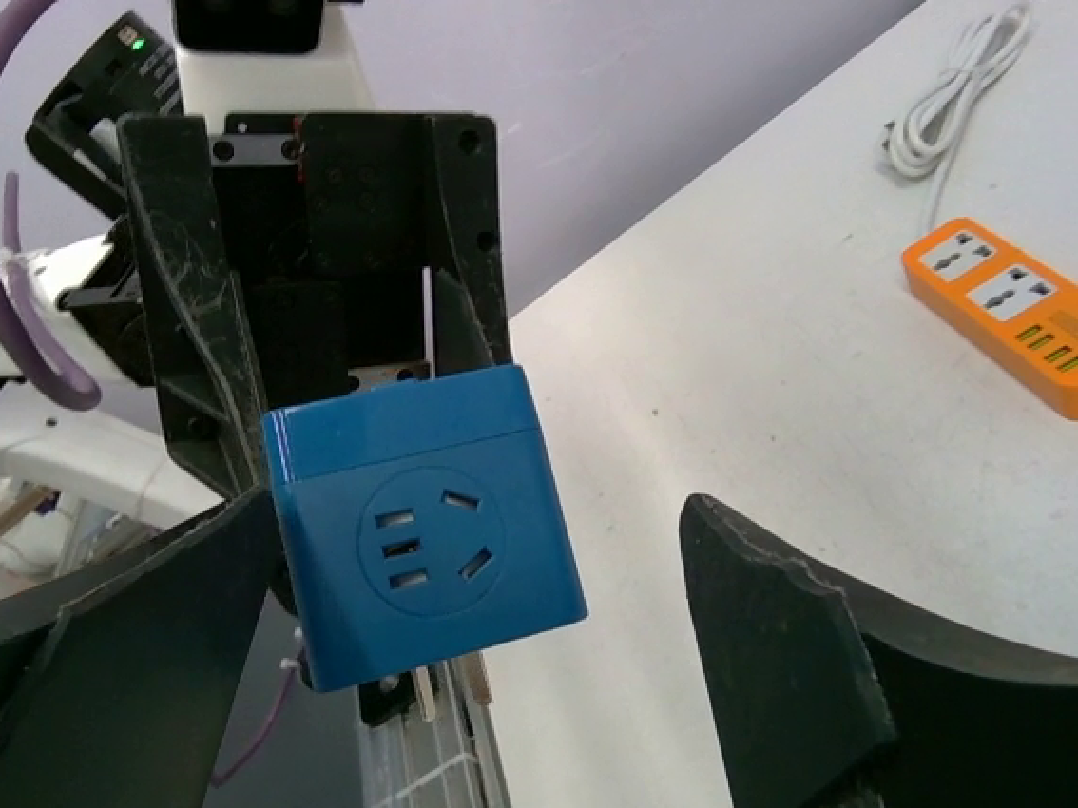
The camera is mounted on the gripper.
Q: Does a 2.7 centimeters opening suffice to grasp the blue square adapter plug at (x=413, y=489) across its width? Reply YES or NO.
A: NO
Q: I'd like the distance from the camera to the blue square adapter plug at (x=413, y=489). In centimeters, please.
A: 15 centimeters
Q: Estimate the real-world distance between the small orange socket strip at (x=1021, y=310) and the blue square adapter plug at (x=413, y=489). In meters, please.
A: 0.42 meters
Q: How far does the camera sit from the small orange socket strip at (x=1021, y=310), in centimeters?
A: 42 centimeters
